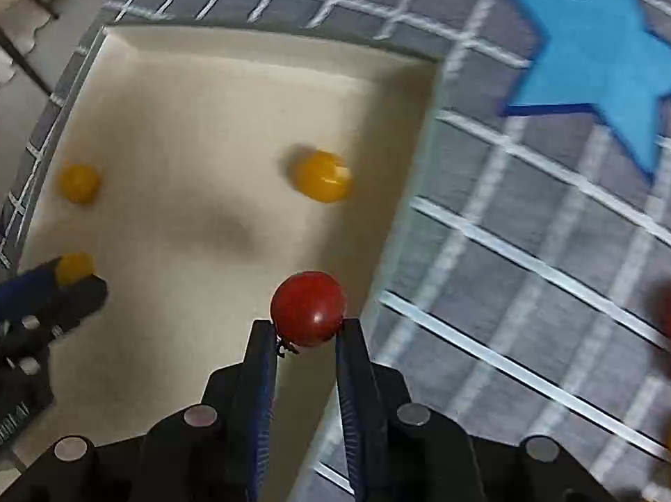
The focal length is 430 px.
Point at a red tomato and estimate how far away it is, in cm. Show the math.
Location: (309, 309)
Endpoints: (294, 275), (324, 342)
Span in the image = sqrt((324 - 294)^2 + (342 - 275)^2) = 73 px
True span: about 2.0 cm
Depth = focal length * true span / span in the image = 430 * 2.0 / 73 = 11.8 cm
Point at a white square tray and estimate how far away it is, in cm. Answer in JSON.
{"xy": [245, 37], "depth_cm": 19.2}
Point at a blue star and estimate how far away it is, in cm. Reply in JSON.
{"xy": [601, 60], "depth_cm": 15.8}
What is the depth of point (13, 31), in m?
1.123
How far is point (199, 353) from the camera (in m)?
0.197
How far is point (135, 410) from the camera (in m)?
0.204
